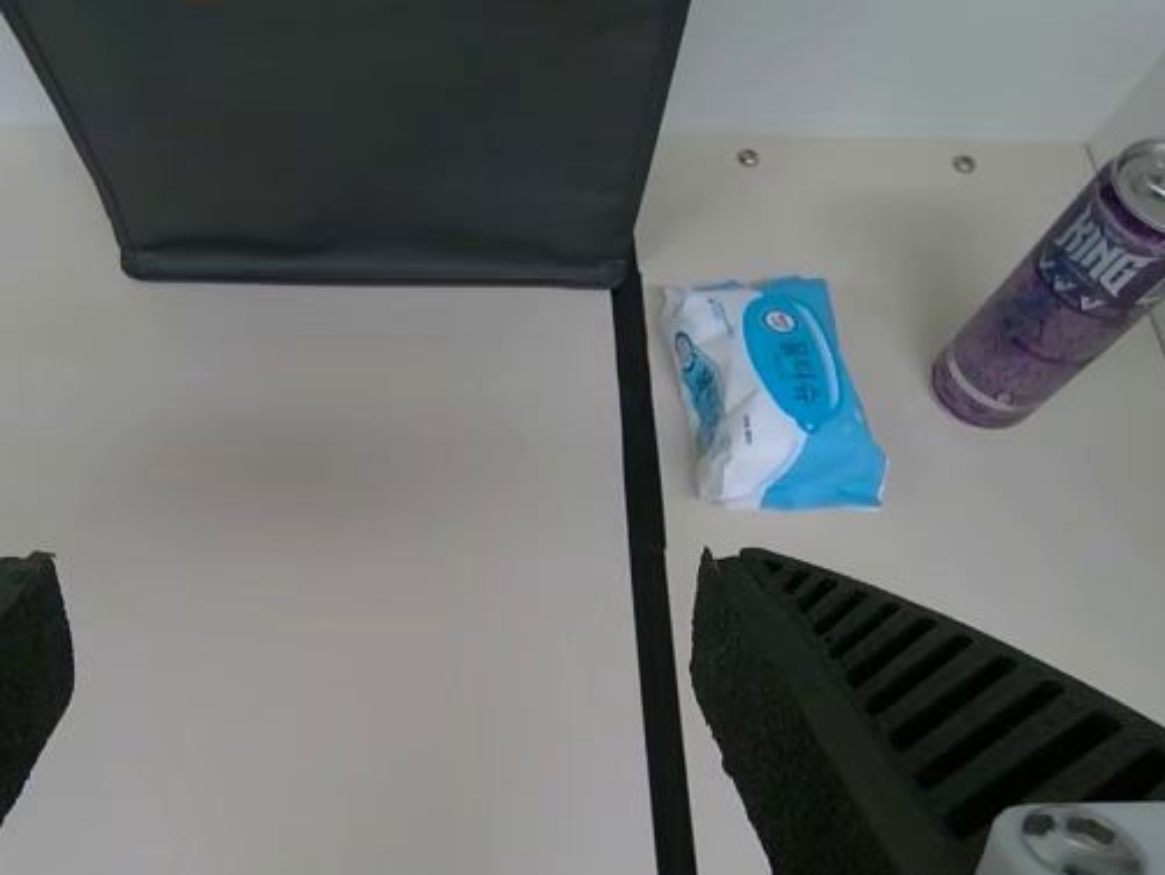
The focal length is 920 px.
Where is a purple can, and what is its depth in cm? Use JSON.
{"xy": [1112, 254], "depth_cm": 38.3}
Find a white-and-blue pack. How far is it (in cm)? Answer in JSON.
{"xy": [773, 405], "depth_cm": 44.2}
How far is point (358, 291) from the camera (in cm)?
53.8
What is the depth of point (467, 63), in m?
0.41
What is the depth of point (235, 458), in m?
0.49
